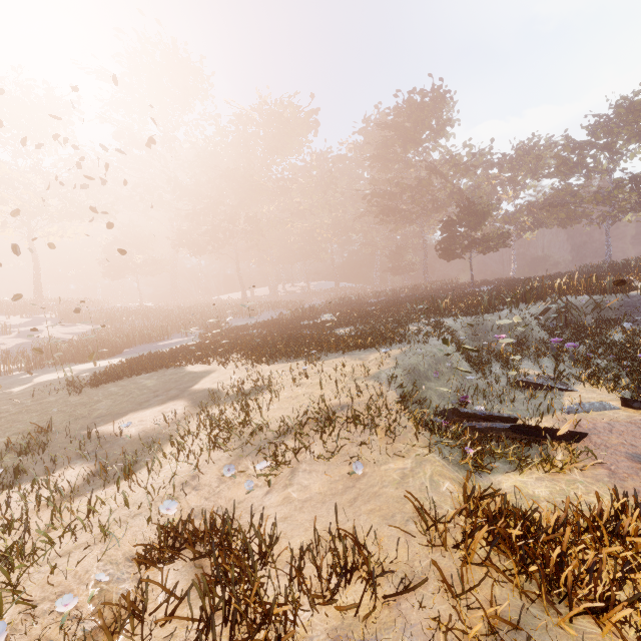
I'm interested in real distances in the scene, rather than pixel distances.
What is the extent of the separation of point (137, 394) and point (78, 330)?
84.0 ft

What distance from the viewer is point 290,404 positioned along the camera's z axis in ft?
24.3

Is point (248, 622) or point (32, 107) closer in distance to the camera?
point (248, 622)

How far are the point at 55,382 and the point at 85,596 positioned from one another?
1295 centimetres

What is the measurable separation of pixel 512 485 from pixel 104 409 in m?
10.4

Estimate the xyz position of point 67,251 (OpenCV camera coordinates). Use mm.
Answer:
(-49514, -13432, 62750)

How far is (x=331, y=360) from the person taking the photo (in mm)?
10383

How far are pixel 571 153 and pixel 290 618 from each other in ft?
163

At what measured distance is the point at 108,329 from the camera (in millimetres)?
29484

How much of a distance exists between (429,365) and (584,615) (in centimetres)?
656

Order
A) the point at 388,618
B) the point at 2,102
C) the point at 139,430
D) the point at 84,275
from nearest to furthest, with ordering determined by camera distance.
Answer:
the point at 388,618, the point at 139,430, the point at 2,102, the point at 84,275

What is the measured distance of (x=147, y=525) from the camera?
182 inches

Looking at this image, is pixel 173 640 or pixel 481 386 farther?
pixel 481 386

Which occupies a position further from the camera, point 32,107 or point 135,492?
point 32,107

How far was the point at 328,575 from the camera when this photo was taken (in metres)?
3.21

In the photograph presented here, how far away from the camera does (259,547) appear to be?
394 cm

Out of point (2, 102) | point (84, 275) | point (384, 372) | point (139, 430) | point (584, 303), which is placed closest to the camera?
point (384, 372)

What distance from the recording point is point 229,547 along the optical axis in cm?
391

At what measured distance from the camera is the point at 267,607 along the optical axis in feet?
10.5

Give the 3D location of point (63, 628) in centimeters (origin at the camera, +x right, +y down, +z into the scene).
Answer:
(-269, 323, 336)

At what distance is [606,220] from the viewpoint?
3912 cm

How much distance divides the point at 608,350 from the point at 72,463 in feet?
50.2

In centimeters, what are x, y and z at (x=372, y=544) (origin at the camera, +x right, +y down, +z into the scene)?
(59, 258, 369)
